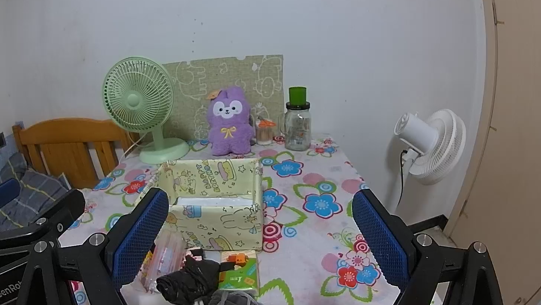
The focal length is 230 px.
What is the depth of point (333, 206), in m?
0.43
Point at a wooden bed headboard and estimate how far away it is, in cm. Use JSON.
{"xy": [66, 131], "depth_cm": 75.9}
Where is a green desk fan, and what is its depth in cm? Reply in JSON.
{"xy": [136, 86], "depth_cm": 53.4}
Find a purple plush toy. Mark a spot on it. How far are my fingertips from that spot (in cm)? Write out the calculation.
Where the fingertips would meet: at (261, 188), depth ≈ 12.9 cm
Purple plush toy: at (231, 131), depth ≈ 67.2 cm
Forward = object depth - fingertip depth = 67.2 - 12.9 = 54.3 cm
Right of the fingertips ≈ -8.4 cm
Down from the fingertips ≈ -1.8 cm
Total distance = √(forward² + right² + down²) = √(54.3² + (-8.4)² + (-1.8)²) = 55.0 cm
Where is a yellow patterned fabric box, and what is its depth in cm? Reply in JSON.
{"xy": [215, 197], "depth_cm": 45.5}
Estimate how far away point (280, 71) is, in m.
0.75
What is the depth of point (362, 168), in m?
0.88
